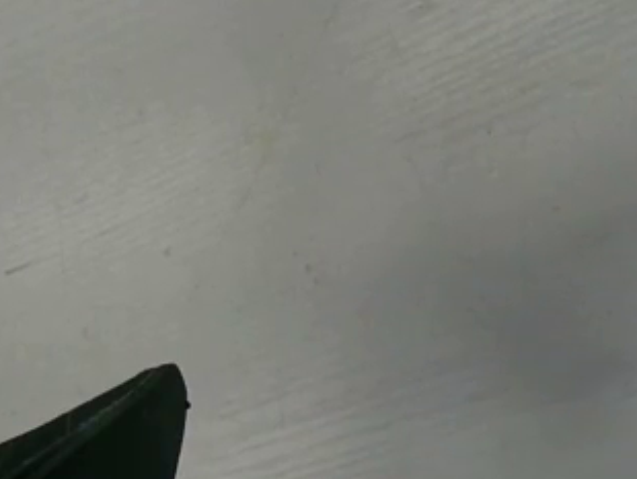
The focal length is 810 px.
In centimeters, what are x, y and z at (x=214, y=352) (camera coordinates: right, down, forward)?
(-3.1, 3.5, 25.3)

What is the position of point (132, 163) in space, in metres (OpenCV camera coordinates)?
(-0.055, -0.022, 0.251)

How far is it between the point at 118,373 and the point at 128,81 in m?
0.090

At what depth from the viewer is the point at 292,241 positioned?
0.241 metres

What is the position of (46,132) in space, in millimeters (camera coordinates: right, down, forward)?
(-81, -32, 258)

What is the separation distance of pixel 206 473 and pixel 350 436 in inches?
1.97

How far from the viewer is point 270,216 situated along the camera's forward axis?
242 millimetres

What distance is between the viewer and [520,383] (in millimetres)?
228

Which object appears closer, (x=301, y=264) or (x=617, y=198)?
(x=617, y=198)

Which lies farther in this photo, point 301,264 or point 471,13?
point 301,264

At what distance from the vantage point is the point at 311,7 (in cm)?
23.0

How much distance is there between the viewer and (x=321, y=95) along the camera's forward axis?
0.233 metres

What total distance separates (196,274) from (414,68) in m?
0.089

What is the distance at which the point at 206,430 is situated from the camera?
25.8cm

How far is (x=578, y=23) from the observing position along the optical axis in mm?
210

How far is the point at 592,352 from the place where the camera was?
0.221 m

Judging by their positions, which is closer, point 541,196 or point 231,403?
point 541,196

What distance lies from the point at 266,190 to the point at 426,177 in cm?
4.7

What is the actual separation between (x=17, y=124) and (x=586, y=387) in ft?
0.615

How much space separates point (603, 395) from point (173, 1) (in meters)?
0.167

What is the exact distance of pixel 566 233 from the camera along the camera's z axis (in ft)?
0.717
